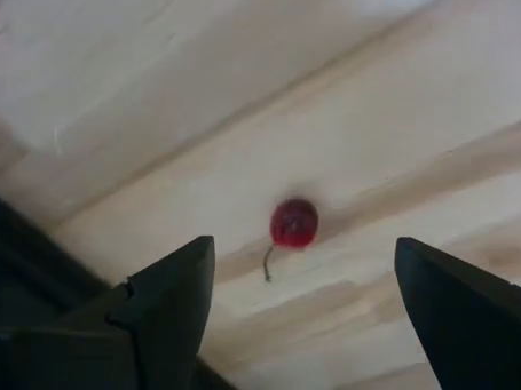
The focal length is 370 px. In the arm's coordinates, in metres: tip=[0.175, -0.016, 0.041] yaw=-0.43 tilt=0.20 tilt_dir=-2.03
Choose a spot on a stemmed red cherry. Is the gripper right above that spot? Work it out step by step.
Stemmed red cherry: at (293, 223)
Where the gripper would land: (298, 171)
Gap right in the picture: about -0.002 m
Gap up in the picture: about -0.017 m
Picture right, in the arm's axes = (cos(yaw), sin(yaw)) = (cos(-0.43), sin(-0.43)) = (0.909, -0.417)
Picture up, in the arm's axes = (-sin(yaw), cos(yaw)) = (0.417, 0.909)
Move = gap right * picture right + gap up * picture up = -0.002 * (0.909, -0.417) + (-0.017) * (0.417, 0.909) = (-0.009, -0.015) m
Goal = tip + move = (0.175, -0.016) + (-0.009, -0.015) = (0.166, -0.031) m
Distance to move = sqrt((-0.009)^2 + (-0.015)^2) = 0.017 m
Lined up (within 0.02 m)? 0.017 < 0.02, so yes
